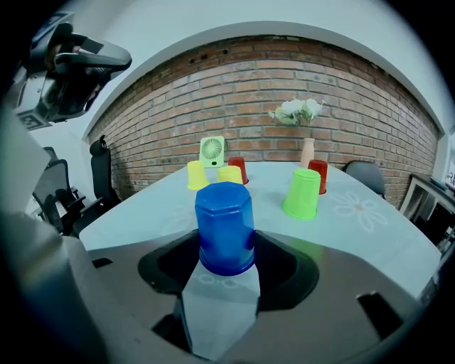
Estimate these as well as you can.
the upturned blue cup at (224,224) camera depth (millimeters): 73
the green cup at (302,194) camera distance (millimeters): 155
the point at (274,200) depth from viewpoint (millimeters): 229
the point at (307,120)-to-point at (127,186) depth gap (millimeters): 601
